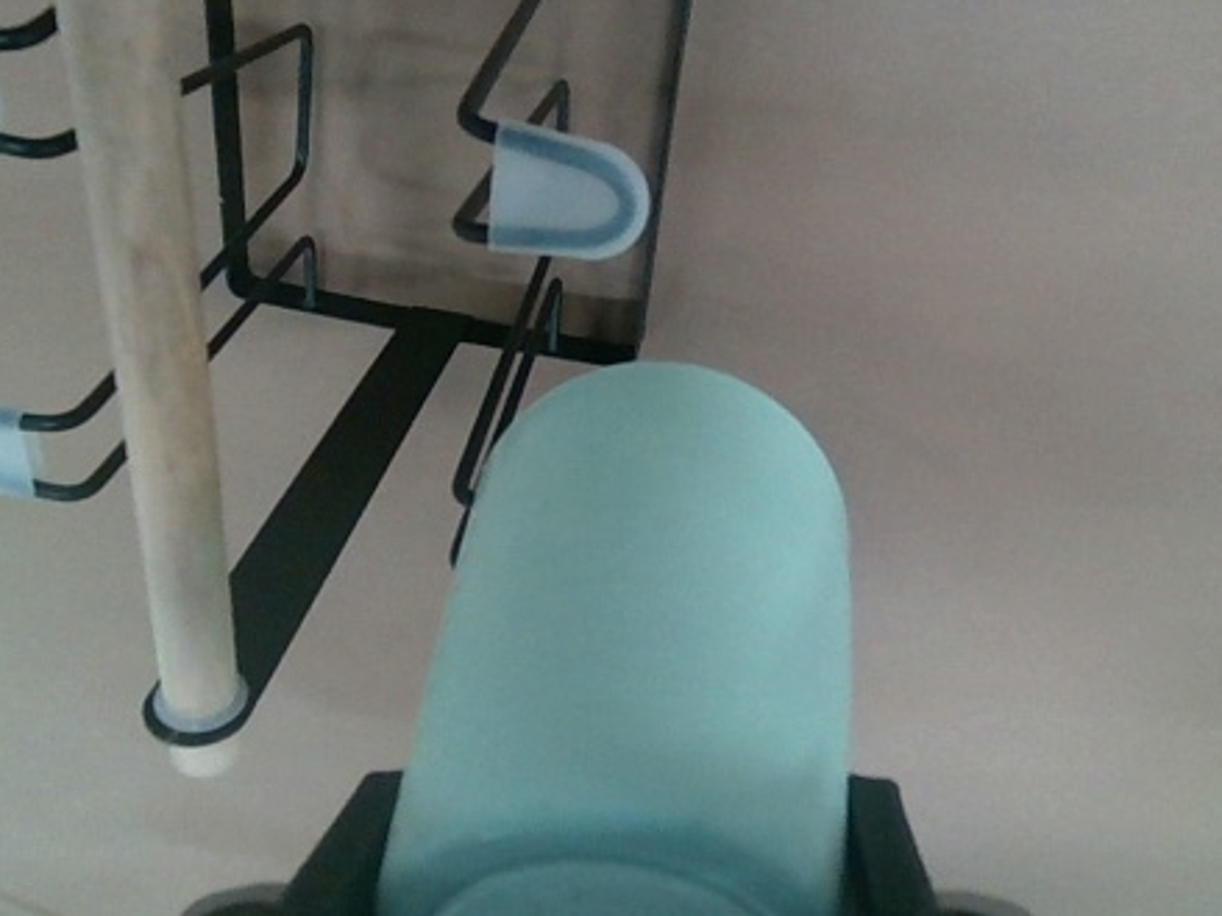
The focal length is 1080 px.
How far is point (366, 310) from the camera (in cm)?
34.8
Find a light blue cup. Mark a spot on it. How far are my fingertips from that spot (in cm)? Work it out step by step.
Where the fingertips would meet: at (637, 828), depth ≈ 16.4 cm
Light blue cup: at (611, 878), depth ≈ 11.5 cm
Ahead = object depth − fingertip depth = 11.5 − 16.4 = -4.9 cm
Right of the fingertips ≈ 0.0 cm
Down from the fingertips ≈ -1.2 cm
Straight-line distance = √(ahead² + right² + down²) = √((-4.9)² + 0.0² + (-1.2)²) = 5.0 cm
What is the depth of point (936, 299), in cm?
33.5
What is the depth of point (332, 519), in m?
0.258
